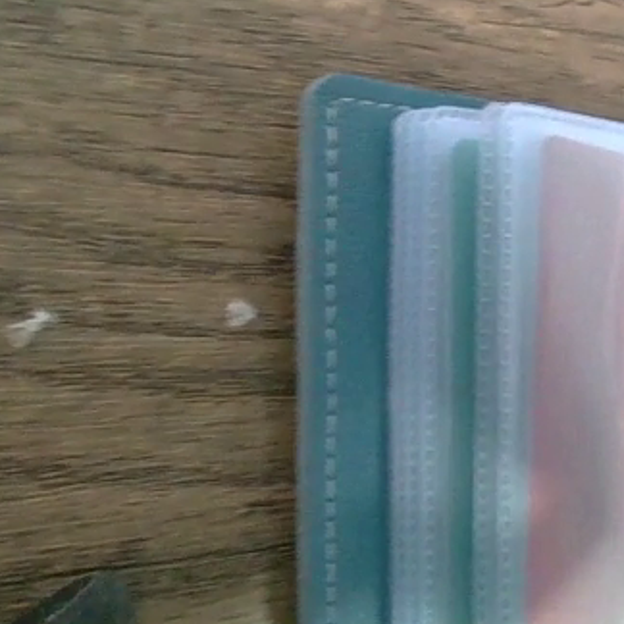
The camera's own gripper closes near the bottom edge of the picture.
1. Looking through the wrist camera, do I go up or down to face the teal card holder at (x=351, y=114) head-on?
up
2. How far forward along the gripper's axis does the teal card holder at (x=351, y=114) sit relative to the gripper's fingertips, in inches? Leave out the unit.
1.3
3. how far sideways is the teal card holder at (x=351, y=114) from the tool tip
Answer in inches. Leave out the unit. Use signs: + is left.
+0.3
